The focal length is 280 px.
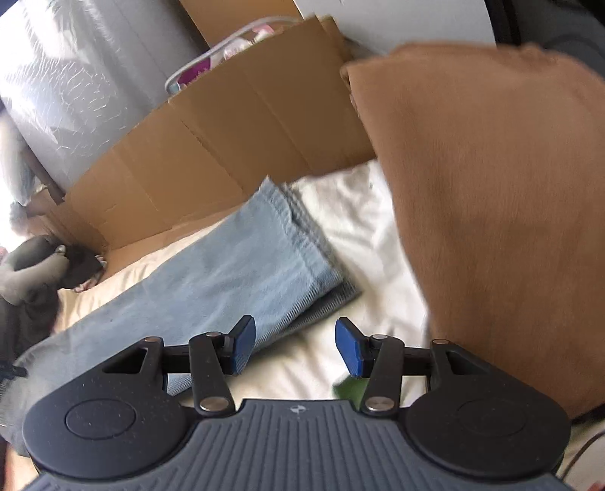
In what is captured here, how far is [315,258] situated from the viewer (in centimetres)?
24.7

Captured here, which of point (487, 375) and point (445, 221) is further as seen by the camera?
point (445, 221)

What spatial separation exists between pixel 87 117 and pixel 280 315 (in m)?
0.57

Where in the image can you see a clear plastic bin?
(227, 49)

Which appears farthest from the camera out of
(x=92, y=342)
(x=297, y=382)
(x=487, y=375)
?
(x=92, y=342)

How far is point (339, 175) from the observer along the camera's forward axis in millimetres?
326

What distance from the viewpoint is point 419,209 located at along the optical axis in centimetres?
11.8

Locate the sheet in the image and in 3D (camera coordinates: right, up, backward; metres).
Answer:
(363,234), at (0.059, 0.021, -0.258)

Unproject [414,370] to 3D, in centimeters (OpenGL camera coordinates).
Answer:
(3.8, -3.8, -8.2)

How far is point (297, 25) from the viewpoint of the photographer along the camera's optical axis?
0.21 meters

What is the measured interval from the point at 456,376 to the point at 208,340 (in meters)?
0.08

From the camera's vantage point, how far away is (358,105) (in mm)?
152

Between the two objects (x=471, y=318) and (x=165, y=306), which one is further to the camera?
(x=165, y=306)

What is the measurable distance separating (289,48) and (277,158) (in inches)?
6.29

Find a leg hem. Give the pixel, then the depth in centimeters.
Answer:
(303, 223), 29.1 centimeters

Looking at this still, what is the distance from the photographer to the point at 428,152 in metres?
0.12

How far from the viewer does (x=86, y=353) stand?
0.34 metres

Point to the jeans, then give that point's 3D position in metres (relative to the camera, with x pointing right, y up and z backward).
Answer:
[227,272], at (-0.083, -0.018, -0.311)

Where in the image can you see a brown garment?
[492,208]

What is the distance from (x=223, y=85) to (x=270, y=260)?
0.22 metres

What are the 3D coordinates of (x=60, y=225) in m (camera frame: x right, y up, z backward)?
(-0.704, 0.092, -0.594)

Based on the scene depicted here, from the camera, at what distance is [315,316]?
0.720ft
